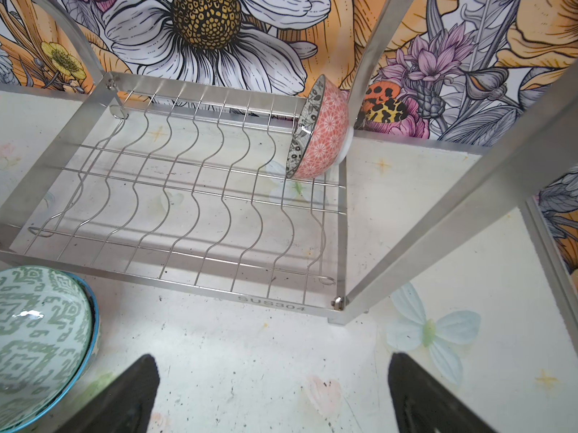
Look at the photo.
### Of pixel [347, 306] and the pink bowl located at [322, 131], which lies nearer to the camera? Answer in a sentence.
Between pixel [347, 306] and the pink bowl located at [322, 131], the one closer to the camera is pixel [347, 306].

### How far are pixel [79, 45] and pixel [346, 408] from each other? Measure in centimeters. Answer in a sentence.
The 3D distance between pixel [79, 45] and pixel [346, 408] comes to 52.8 centimeters.

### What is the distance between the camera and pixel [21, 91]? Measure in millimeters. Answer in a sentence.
Along the camera's viewing axis, pixel [21, 91] is 437 millimeters out.

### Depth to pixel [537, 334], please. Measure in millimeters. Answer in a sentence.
From the viewpoint of this photo, pixel [537, 334] is 297 millimeters away.

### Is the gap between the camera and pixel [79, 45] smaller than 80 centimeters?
Yes.

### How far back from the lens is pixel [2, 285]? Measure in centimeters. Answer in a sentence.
Pixel [2, 285] has a depth from the camera of 20.3 centimeters.

